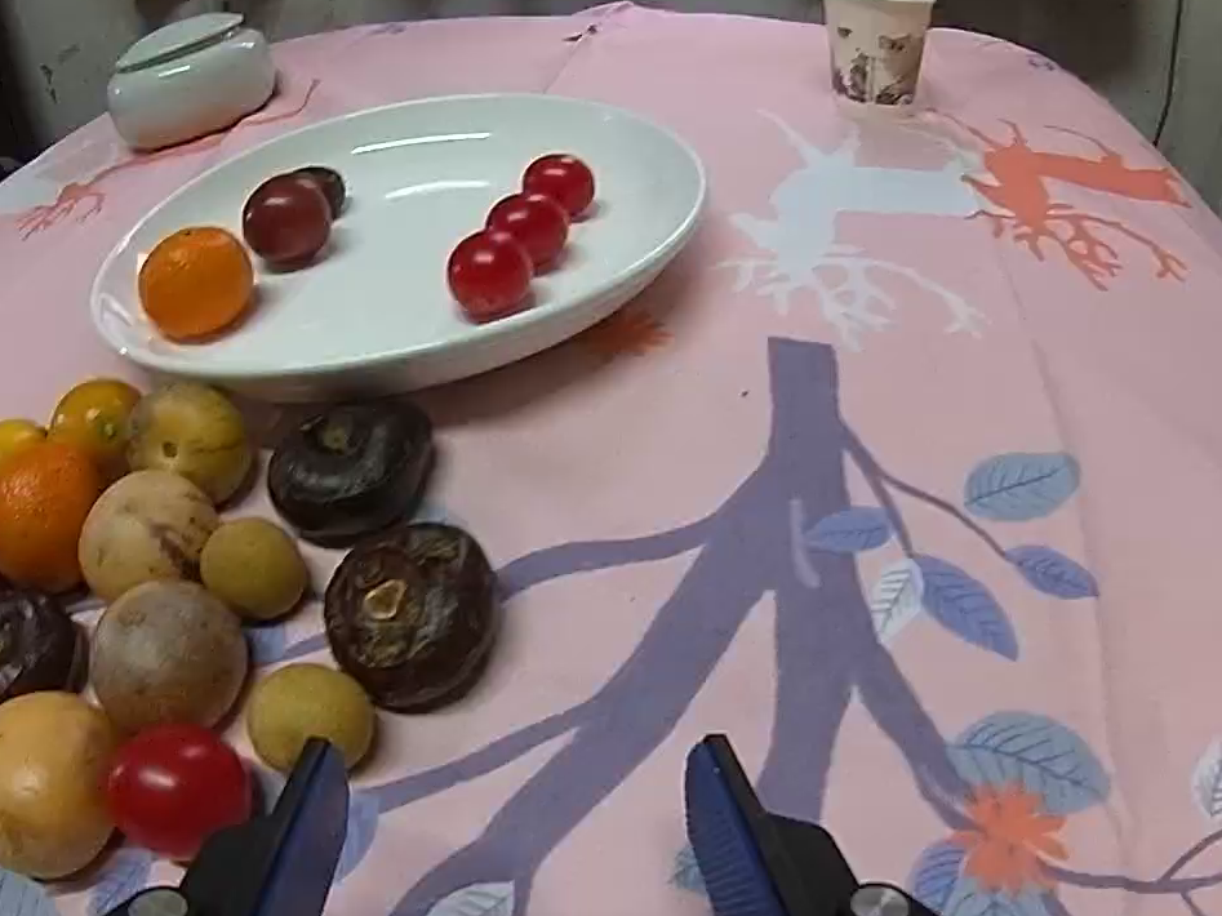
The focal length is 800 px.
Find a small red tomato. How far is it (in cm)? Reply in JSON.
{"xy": [176, 781], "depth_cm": 14.8}
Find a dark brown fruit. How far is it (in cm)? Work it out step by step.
Pixel: (412, 612)
Edge pixels: (386, 533), (442, 701)
Apparent span = sqrt((442 - 386)**2 + (701 - 533)**2) = 177 px
Real span ~ 4.2 cm
Distance = focal length * real span / apparent span = 800 * 4.2 / 177 = 19.0 cm
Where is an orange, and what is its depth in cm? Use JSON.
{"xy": [196, 274], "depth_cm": 26.7}
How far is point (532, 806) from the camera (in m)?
0.163
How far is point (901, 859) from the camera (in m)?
0.141
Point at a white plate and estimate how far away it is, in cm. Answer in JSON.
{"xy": [369, 320], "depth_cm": 28.4}
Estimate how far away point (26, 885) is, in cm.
15.5
